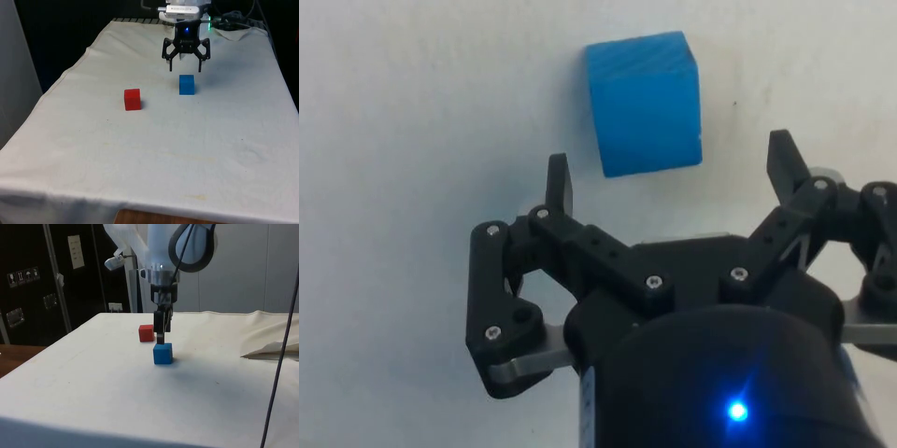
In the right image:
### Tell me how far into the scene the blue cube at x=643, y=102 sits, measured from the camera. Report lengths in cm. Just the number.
25.6

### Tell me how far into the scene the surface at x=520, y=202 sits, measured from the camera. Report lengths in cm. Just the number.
34.5

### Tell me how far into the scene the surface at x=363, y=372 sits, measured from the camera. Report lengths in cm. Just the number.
43.3

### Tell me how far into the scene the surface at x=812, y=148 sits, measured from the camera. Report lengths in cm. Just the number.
32.5

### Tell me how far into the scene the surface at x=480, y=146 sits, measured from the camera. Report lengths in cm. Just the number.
32.3

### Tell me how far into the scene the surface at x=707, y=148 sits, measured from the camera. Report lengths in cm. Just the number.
32.4

